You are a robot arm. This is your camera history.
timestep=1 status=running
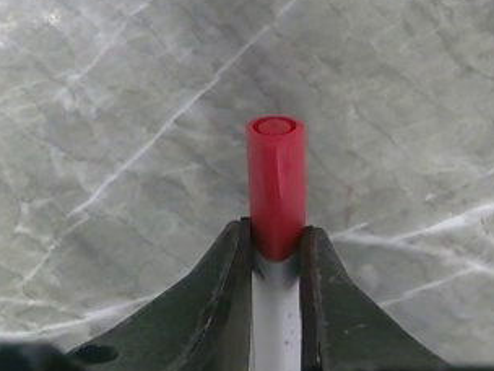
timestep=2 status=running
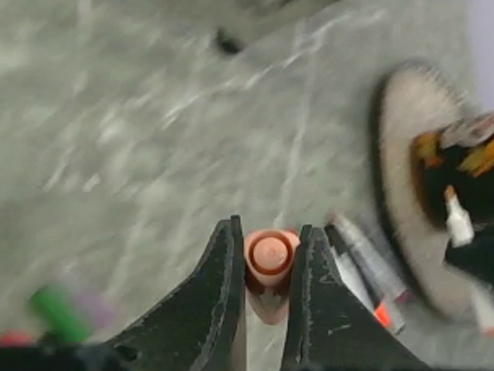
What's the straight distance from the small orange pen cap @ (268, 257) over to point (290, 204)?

Approximately 339 millimeters

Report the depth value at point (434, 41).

Approximately 748 millimeters

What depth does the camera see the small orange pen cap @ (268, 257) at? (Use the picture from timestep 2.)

Approximately 121 millimeters

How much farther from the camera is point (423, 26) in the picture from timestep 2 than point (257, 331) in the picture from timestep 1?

577 millimeters

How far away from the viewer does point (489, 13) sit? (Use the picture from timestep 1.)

Approximately 148 millimeters

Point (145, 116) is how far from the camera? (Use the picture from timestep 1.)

Approximately 155 millimeters

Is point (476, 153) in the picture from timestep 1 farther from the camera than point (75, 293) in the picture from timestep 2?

No

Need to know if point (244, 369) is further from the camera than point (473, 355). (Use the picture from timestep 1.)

No

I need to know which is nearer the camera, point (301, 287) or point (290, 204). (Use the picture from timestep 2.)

Point (301, 287)

